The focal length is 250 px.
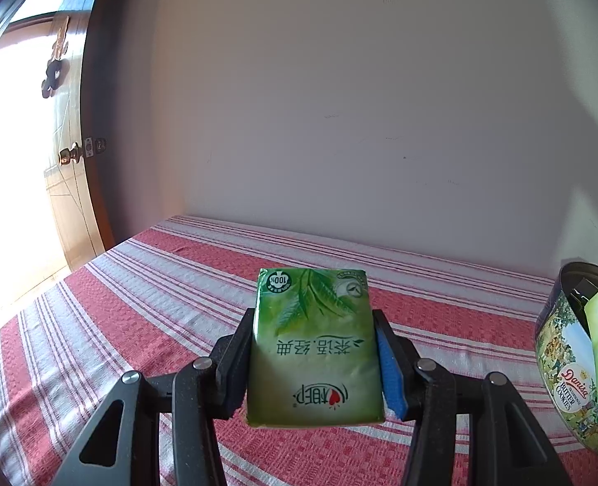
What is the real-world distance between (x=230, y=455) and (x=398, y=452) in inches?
4.39

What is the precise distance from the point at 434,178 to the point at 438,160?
27mm

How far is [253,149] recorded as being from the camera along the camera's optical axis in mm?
416

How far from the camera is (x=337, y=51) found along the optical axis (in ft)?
0.935

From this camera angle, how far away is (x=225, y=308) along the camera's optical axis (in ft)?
0.865

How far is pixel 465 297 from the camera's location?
0.256 metres

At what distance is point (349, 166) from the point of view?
14.08 inches

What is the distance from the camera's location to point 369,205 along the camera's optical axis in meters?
0.371

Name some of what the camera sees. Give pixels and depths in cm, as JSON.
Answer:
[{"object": "striped counter", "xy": [144, 295], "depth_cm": 28.2}]

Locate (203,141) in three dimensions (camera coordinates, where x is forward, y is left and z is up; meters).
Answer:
(0.454, 0.192, 0.203)

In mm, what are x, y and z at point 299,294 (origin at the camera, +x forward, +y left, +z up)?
(122, 0, -25)

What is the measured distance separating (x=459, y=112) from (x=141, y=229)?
0.851 m

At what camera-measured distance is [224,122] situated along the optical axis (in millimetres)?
417

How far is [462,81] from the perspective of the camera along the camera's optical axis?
231mm

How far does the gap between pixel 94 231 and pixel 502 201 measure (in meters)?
0.974

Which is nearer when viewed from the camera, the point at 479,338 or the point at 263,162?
the point at 479,338

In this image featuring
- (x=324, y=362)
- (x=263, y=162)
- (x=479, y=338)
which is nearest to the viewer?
(x=324, y=362)

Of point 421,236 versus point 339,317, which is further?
point 421,236
